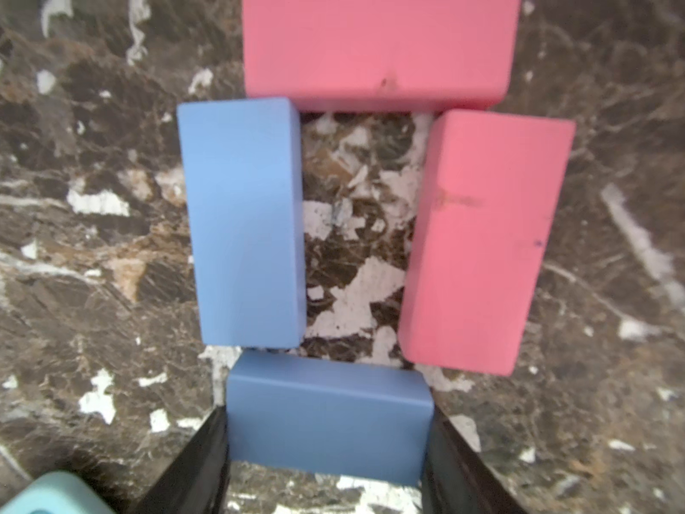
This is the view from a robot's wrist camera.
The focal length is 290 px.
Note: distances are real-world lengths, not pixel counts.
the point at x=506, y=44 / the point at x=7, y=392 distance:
19.4 centimeters
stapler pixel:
stapler not visible
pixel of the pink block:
x=484, y=240
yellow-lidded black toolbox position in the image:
no yellow-lidded black toolbox in this image
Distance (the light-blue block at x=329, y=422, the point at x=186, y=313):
5.8 centimeters
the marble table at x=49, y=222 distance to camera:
9.0 centimeters
